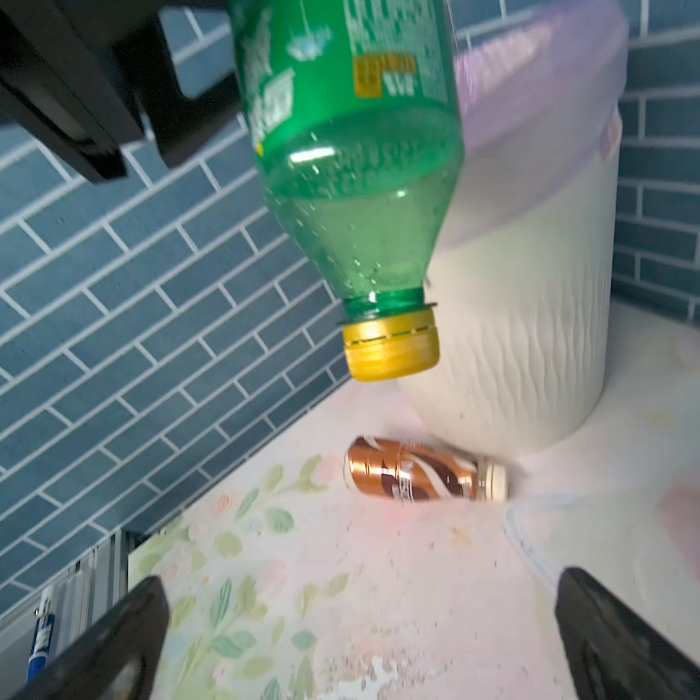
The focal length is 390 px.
### Lining up with the green plastic bottle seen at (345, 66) — what's the left/right and up/down move for the gripper? Report lengths in centimetres. Round it. Return JSON. Positive means right and up.
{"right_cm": 0, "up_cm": 11}

### How far ahead along the tool axis is the green plastic bottle from the TCP? Report lengths in centimetres. Round it. Return JSON.
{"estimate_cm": 5}

